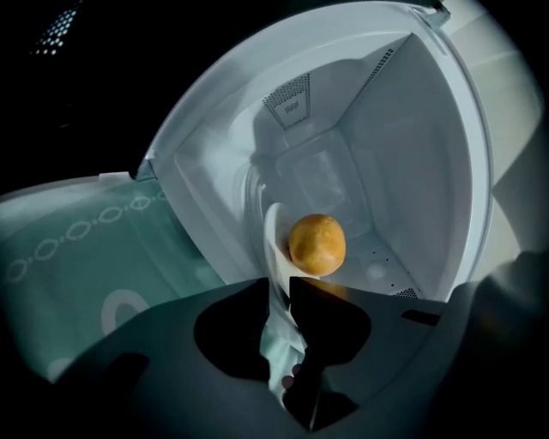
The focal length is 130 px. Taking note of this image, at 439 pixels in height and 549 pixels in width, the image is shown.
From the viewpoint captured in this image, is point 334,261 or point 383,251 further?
point 383,251

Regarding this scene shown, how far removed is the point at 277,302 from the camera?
0.097 metres

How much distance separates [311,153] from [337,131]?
0.257ft

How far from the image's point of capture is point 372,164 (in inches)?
8.05

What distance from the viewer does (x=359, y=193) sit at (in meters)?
0.300

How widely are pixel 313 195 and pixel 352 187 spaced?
0.103 meters

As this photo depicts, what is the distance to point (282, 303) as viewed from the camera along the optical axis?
0.096 meters

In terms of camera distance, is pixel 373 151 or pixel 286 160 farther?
pixel 286 160

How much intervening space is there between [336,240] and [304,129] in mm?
232

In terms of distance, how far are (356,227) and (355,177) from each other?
0.138 metres

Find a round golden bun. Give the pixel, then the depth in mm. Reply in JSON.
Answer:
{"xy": [317, 243], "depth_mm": 119}

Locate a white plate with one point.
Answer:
(271, 240)

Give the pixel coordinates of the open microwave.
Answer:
(413, 154)

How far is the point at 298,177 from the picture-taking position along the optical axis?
0.319 meters

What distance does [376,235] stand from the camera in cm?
28.4

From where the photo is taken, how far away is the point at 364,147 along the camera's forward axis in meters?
0.203

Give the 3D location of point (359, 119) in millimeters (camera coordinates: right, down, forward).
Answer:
(139, -161, 164)

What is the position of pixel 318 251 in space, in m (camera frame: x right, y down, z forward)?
(0.040, 0.035, 0.118)

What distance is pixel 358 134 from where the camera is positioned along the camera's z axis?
7.63 inches

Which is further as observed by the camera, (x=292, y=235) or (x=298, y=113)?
(x=298, y=113)
